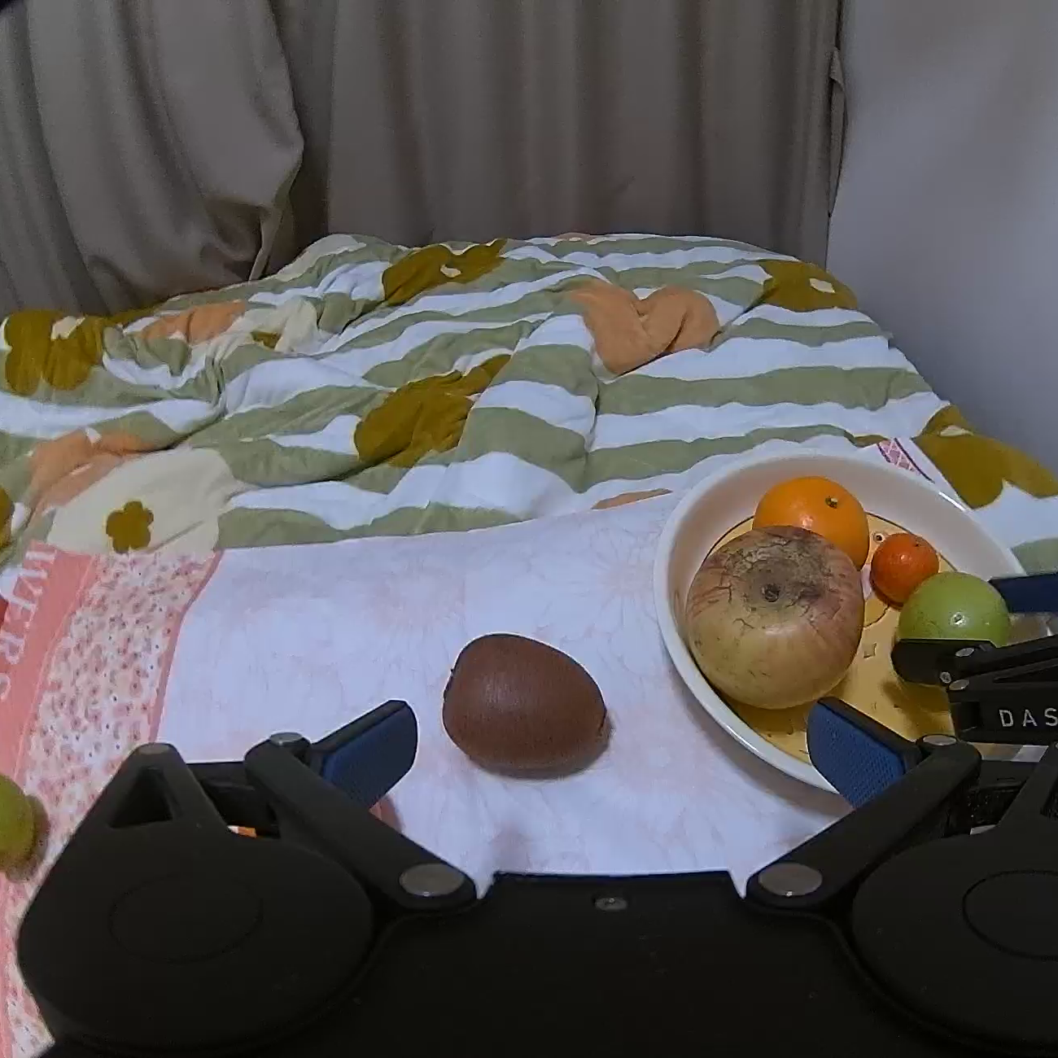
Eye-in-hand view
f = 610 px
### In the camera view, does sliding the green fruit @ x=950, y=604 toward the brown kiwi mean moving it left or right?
left

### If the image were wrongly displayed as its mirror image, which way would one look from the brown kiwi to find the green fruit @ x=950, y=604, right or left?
left

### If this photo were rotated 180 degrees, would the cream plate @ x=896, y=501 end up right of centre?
no

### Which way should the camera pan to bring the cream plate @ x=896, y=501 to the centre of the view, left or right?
right

